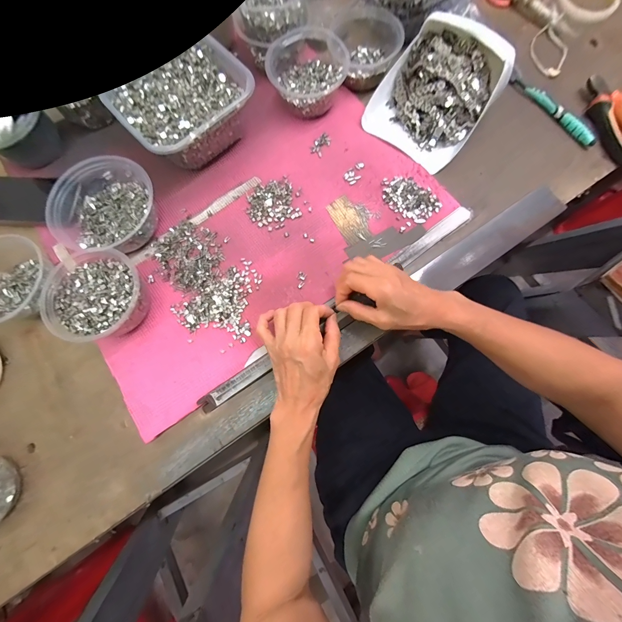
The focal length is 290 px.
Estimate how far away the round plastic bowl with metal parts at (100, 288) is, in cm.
36.8
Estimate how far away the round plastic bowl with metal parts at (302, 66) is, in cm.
43.4
